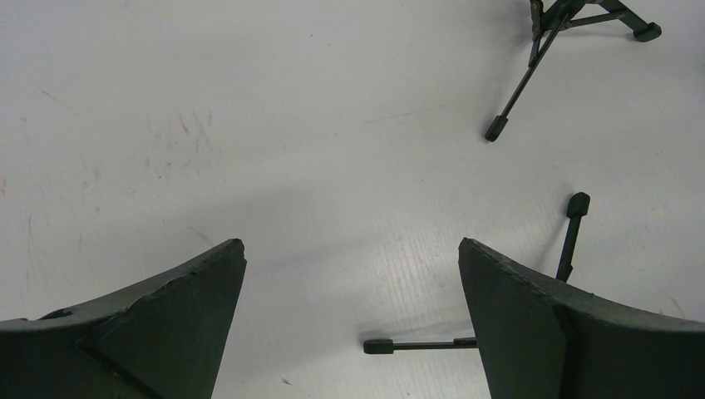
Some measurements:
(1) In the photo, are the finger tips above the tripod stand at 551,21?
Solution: No.
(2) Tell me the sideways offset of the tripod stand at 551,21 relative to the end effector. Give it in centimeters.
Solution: About 15.6cm to the right.
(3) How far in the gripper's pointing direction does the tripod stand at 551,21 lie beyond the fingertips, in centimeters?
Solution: About 21.5cm along the axis.
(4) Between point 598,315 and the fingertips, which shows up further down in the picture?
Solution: In the picture, point 598,315 appears further down.
